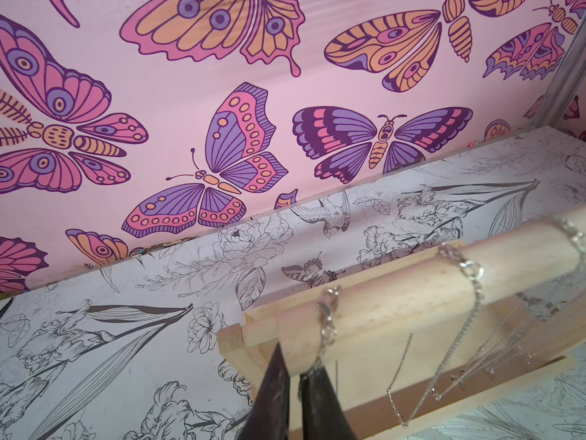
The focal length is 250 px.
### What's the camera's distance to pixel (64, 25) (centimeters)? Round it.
roughly 28 centimeters

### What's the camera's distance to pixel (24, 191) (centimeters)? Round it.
roughly 37 centimeters

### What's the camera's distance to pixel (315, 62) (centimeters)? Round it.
roughly 36 centimeters

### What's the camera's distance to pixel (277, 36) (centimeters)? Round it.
roughly 33 centimeters

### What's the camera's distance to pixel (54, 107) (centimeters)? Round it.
roughly 32 centimeters

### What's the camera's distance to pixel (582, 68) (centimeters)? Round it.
roughly 45 centimeters

